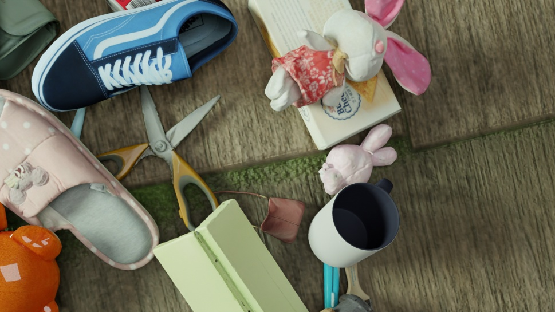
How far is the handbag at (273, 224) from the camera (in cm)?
65.2
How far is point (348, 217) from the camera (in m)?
0.58
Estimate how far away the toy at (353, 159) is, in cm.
65.1
